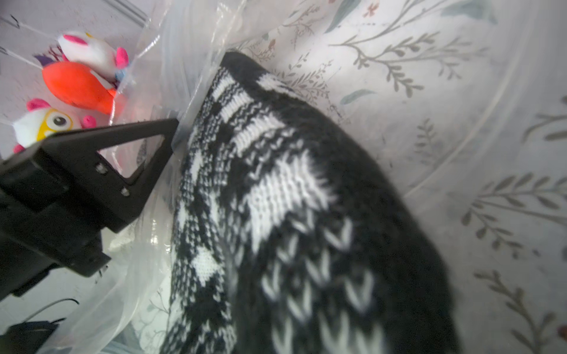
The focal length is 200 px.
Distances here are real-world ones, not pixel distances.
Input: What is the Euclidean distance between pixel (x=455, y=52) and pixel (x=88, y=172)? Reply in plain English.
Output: Roughly 0.215 metres in a straight line.
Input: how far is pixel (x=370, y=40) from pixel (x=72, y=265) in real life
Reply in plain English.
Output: Best guess: 0.237 metres.
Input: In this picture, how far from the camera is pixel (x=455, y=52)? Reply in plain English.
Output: I'd say 0.102 metres.
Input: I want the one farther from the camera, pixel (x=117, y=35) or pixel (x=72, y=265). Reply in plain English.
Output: That would be pixel (x=117, y=35).
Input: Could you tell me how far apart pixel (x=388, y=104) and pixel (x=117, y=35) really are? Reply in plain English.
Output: Just about 0.855 metres.
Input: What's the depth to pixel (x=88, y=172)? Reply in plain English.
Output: 0.120 metres from the camera.
